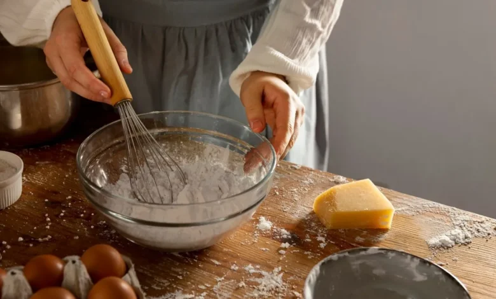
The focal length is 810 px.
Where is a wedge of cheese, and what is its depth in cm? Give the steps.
Position in the image: (354, 207)
Opposite edges: (313, 205), (393, 208)
Apparent size = sqrt((393 - 313)**2 + (208 - 205)**2) = 80 px
Real size ~ 10.2 cm
Depth = focal length * real size / apparent size = 810 * 10.2 / 80 = 103.3 cm
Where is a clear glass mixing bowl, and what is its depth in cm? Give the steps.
Position in the image: (175, 216)
Opposite edges: (84, 186), (273, 172)
Apparent size = sqrt((273 - 84)**2 + (186 - 172)**2) = 190 px
Real size ~ 22.4 cm
Depth = focal length * real size / apparent size = 810 * 22.4 / 190 = 95.5 cm
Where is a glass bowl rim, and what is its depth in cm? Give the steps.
Position in the image: (177, 205)
Opposite edges: (77, 165), (276, 156)
Apparent size = sqrt((276 - 77)**2 + (165 - 156)**2) = 199 px
Real size ~ 23.4 cm
Depth = focal length * real size / apparent size = 810 * 23.4 / 199 = 95.2 cm
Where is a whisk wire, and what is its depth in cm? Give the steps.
Position in the image: (130, 154)
Opposite edges: (120, 105), (140, 200)
Apparent size = sqrt((140 - 120)**2 + (200 - 105)**2) = 97 px
Real size ~ 12.3 cm
Depth = focal length * real size / apparent size = 810 * 12.3 / 97 = 102.7 cm
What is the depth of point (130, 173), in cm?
102.8
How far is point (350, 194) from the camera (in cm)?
104.3
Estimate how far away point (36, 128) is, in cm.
114.0
